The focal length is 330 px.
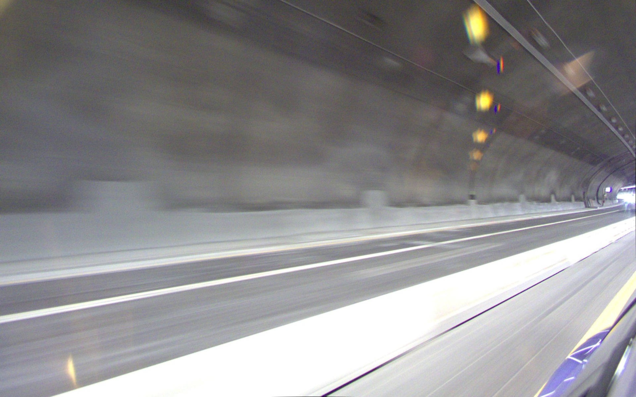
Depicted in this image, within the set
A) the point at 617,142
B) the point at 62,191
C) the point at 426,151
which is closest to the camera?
the point at 62,191

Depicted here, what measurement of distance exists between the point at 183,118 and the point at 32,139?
10.5 ft

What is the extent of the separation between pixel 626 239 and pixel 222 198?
13.8 meters

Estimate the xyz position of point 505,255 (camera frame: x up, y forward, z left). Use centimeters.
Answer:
(-148, 832, -485)

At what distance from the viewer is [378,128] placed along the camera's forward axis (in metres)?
13.6

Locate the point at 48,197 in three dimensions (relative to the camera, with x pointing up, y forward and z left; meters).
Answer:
(-0.05, 7.26, 5.84)

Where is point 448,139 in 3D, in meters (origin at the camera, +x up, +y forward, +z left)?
(2.79, 17.20, -7.03)

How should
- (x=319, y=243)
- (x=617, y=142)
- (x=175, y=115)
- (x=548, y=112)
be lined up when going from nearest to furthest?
(x=175, y=115), (x=319, y=243), (x=548, y=112), (x=617, y=142)

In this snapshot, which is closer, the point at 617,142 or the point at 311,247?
the point at 311,247

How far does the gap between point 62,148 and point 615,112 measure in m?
34.1

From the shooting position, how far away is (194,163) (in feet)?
30.6

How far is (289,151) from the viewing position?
11.3 metres

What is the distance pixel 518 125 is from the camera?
20.5 metres

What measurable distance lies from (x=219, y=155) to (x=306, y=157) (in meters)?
3.33

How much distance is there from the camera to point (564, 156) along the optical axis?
30771 millimetres

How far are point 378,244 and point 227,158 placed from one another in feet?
17.2

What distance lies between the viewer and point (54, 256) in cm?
709

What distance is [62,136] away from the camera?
7371mm

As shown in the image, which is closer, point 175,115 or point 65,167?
point 65,167

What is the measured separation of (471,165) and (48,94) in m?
20.2

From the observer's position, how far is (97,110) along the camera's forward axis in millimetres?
7624

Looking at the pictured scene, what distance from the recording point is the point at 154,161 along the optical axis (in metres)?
8.66

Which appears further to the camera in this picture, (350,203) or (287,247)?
(350,203)
